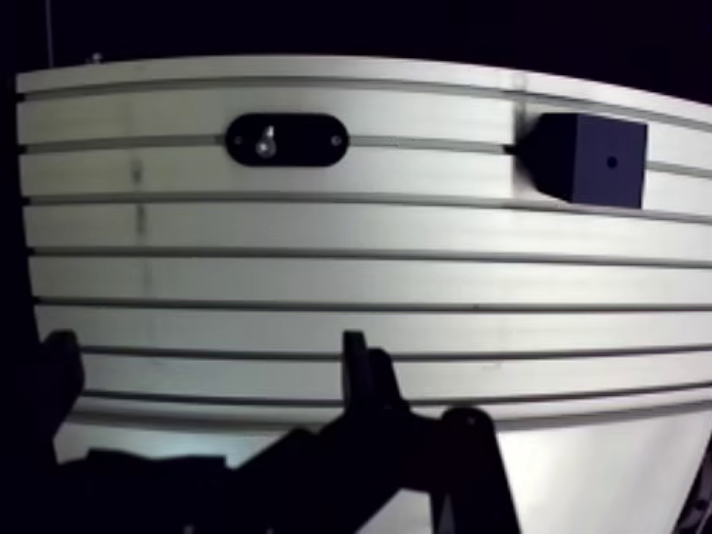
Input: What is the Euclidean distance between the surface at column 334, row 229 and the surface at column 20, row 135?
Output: ~31.2 cm
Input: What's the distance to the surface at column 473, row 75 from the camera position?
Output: ~45.8 cm
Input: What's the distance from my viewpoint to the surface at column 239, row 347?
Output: ~50.3 cm
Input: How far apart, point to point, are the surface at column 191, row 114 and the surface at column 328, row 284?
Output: ~19.6 cm
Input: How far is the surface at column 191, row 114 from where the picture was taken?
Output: ~44.5 cm
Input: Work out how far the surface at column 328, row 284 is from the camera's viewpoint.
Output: ~49.6 cm
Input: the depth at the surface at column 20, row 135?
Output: ~43.1 cm
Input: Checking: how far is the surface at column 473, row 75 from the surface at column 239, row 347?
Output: ~33.1 cm
